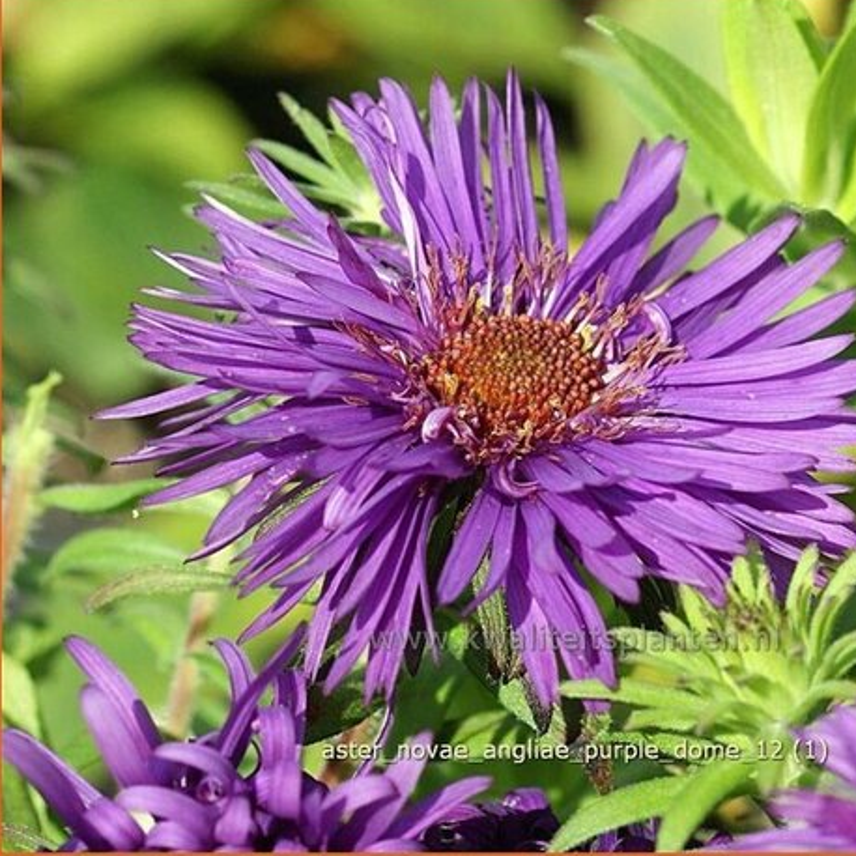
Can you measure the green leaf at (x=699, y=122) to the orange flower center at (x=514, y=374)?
2.5 cm.
